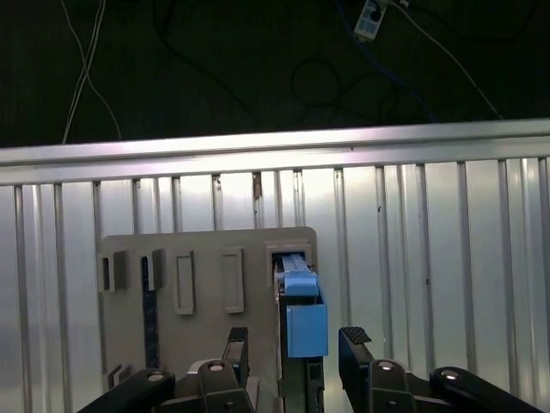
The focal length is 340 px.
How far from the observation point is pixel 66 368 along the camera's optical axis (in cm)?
33.7

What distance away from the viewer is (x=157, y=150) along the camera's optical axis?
0.336 meters

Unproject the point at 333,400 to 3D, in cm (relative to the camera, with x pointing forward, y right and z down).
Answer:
(33.0, 5.9, 18.5)

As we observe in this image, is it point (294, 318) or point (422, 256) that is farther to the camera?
point (422, 256)

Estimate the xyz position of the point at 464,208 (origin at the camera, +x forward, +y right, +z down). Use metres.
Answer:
(0.332, 0.188, -0.002)

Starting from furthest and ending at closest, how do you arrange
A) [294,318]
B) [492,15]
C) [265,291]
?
1. [492,15]
2. [265,291]
3. [294,318]

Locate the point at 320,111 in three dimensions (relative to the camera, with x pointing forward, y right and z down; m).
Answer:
(1.168, 0.162, -0.338)

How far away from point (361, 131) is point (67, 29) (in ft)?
4.290

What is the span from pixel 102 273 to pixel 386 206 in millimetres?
272

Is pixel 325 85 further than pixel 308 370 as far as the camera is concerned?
Yes

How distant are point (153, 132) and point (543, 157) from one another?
1.109 metres

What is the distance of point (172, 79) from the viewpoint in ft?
3.865

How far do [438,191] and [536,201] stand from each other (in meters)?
0.097

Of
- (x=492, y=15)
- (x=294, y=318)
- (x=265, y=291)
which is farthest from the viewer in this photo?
(x=492, y=15)

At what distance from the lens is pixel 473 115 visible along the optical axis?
3.816 ft

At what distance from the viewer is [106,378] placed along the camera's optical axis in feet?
1.002

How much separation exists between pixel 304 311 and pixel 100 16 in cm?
139.8

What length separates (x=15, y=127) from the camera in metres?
1.190

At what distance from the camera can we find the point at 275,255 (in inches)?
11.55

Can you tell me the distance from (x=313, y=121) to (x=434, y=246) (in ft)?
2.965

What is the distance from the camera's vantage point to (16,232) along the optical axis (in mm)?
338

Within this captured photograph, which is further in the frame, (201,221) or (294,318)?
(201,221)

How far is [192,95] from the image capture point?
1176 mm
